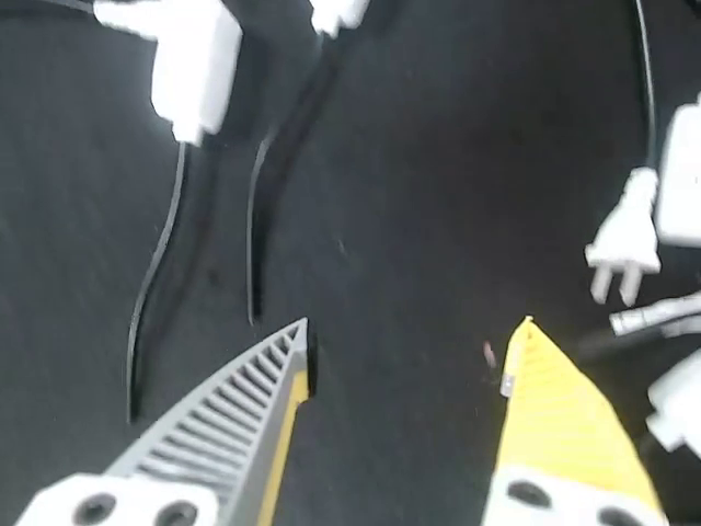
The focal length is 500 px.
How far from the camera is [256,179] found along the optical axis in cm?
21.6

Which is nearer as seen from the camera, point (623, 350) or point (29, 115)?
point (623, 350)

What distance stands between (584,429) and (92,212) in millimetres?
209

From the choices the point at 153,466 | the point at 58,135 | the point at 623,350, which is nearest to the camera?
the point at 153,466

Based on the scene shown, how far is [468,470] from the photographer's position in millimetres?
209

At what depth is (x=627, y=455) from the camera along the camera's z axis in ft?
0.279

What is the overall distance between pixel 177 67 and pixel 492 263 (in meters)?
0.148

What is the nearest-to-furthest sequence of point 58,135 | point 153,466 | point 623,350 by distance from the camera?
1. point 153,466
2. point 623,350
3. point 58,135

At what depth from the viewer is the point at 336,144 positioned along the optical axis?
0.698 ft

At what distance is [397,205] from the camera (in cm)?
21.1

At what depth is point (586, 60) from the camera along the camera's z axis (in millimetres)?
204

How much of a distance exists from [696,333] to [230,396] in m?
0.194

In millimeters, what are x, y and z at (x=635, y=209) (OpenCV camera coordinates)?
(114, -18, 192)

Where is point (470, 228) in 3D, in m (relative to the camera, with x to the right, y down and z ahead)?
(0.055, -0.012, 0.209)

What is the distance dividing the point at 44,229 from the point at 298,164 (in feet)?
0.389

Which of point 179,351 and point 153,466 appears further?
point 179,351

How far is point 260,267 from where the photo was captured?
0.708 ft

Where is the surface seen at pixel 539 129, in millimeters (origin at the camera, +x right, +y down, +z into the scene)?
(83, -52, 206)

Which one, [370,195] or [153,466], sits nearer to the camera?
[153,466]

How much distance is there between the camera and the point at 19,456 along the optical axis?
8.92 inches

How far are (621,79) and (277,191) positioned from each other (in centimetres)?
14.8

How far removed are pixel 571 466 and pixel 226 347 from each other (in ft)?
0.523

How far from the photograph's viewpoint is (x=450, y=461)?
21.0 centimetres
